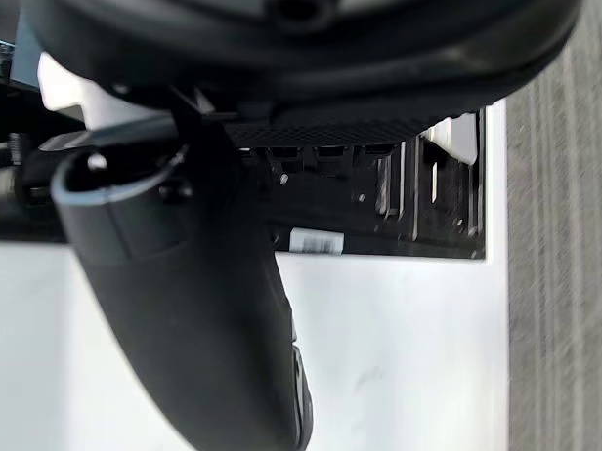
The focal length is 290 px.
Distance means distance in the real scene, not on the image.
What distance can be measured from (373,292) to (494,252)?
33.0 cm

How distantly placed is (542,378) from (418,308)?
1.301 feet

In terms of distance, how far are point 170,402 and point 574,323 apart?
2.142 feet

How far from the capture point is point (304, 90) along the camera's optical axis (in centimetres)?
4.9

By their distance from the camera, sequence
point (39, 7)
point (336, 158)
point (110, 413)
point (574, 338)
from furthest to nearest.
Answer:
point (574, 338)
point (110, 413)
point (336, 158)
point (39, 7)

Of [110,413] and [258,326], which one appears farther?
[110,413]

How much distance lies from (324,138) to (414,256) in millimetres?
275

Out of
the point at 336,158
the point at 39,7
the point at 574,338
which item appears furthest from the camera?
the point at 574,338

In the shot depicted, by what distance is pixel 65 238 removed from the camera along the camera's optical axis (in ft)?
0.40

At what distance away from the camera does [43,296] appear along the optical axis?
0.12 metres

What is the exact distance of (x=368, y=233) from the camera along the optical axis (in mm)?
266

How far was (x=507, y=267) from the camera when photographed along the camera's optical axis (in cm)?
55.4

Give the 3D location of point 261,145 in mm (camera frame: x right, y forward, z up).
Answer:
(-10, 77, 21)

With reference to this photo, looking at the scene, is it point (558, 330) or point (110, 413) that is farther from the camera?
point (558, 330)

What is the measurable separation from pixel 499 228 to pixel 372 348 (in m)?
0.38

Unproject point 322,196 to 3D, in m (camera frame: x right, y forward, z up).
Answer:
(0.016, 0.230, 0.022)

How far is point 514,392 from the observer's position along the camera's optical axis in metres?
0.53

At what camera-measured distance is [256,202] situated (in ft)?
0.21

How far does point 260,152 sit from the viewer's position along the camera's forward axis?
111 millimetres

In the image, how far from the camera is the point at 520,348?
0.53 metres

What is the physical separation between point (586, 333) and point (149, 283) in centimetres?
66.7

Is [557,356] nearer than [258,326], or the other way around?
[258,326]

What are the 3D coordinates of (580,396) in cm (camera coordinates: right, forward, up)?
(46.2, 46.0, -28.4)
